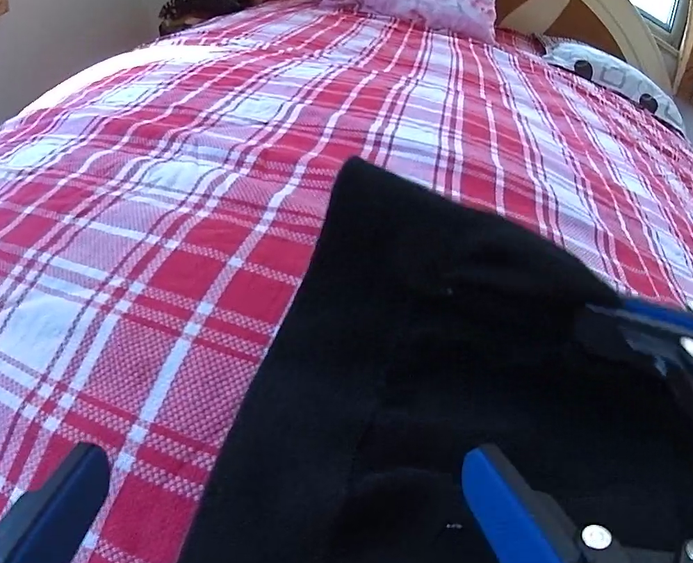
Which has more distance from the camera: the spot at pixel column 497, row 541 or the spot at pixel column 363, row 14? Answer: Out of the spot at pixel column 363, row 14 and the spot at pixel column 497, row 541, the one further from the camera is the spot at pixel column 363, row 14.
Tell me: the spot at pixel column 105, row 311 or the spot at pixel column 599, row 317, which is nearer the camera? Answer: Of the two, the spot at pixel column 105, row 311 and the spot at pixel column 599, row 317, the one nearest the camera is the spot at pixel column 599, row 317.
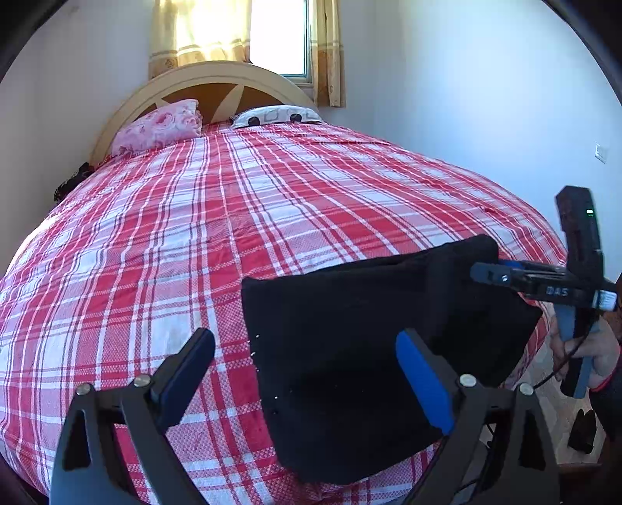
Which has more distance from the camera: the spot at pixel column 131, row 321 or the spot at pixel column 147, row 384? Answer: Out of the spot at pixel column 147, row 384 and the spot at pixel column 131, row 321, the one further from the camera is the spot at pixel column 131, row 321.
Tell me: the spot at pixel column 420, row 384 or the spot at pixel column 212, row 139, which is nearer the camera? Answer: Of the two, the spot at pixel column 420, row 384 and the spot at pixel column 212, row 139, the one nearest the camera is the spot at pixel column 420, row 384.
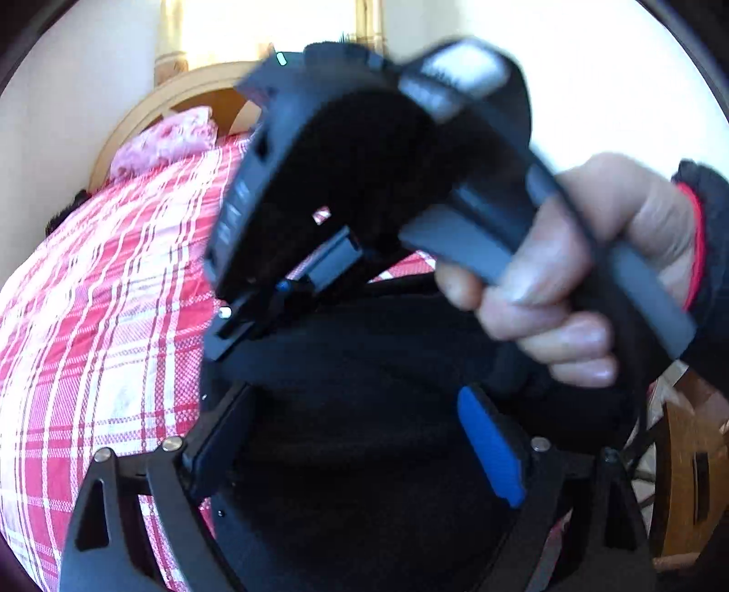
Which has more distance from the camera: the spot at pixel column 282, row 507 or the spot at pixel column 147, row 381? Answer: Out of the spot at pixel column 147, row 381 and the spot at pixel column 282, row 507, the one further from the camera is the spot at pixel column 147, row 381.
Tell me: the spot at pixel column 453, row 210 or the spot at pixel column 165, row 210, which is nearer the camera? Answer: Of the two, the spot at pixel column 453, row 210 and the spot at pixel column 165, row 210, the one nearest the camera is the spot at pixel column 453, row 210.
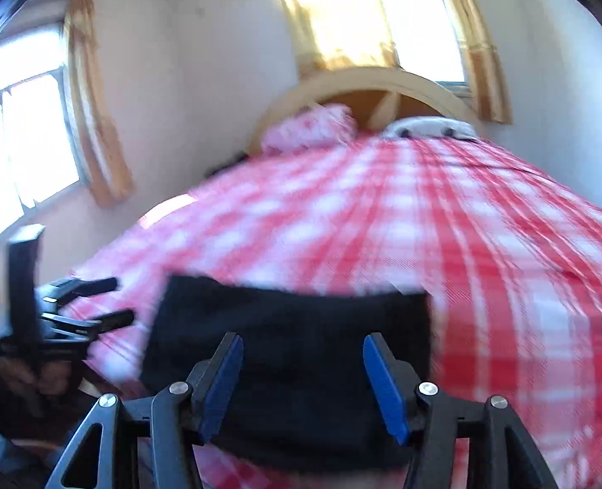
Which has more distance from the camera: the spot at pixel column 251, row 378 or the spot at pixel column 440, row 172? Answer: Out of the spot at pixel column 440, row 172 and the spot at pixel column 251, row 378, the one further from the camera is the spot at pixel column 440, row 172.
Tell me: the spot at pixel column 201, row 80 or the spot at pixel column 94, row 335, which is nearer the camera? Answer: Of the two, the spot at pixel column 201, row 80 and the spot at pixel column 94, row 335, the one nearest the camera is the spot at pixel column 94, row 335.
